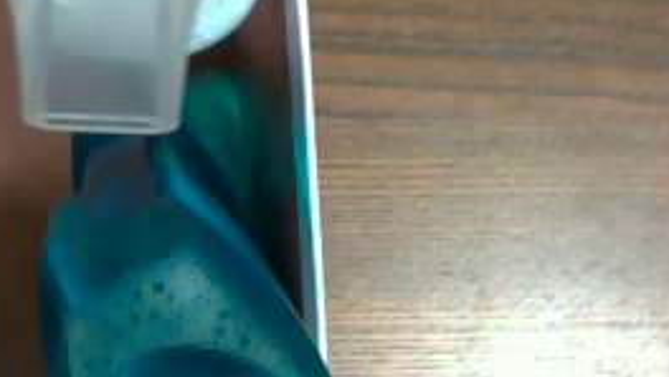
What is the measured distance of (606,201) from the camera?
0.884 ft

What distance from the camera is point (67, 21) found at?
6.4cm

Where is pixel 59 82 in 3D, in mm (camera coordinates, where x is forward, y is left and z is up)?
(65, 23, 9)

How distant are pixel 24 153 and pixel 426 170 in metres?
0.118

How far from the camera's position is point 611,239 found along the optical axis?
0.273 m

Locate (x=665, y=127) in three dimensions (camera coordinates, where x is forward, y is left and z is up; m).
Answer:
(0.267, -0.095, 0.018)

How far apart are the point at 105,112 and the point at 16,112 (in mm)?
167

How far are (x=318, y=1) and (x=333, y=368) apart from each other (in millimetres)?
113

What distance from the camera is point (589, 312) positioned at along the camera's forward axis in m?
0.279

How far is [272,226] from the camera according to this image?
0.166 meters

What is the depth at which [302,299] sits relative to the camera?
157 mm

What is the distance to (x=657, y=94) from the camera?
264mm

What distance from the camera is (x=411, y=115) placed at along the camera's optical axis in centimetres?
24.7

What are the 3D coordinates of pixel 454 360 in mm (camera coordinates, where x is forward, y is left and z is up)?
(273, -36, -54)

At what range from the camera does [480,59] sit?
24.8 cm
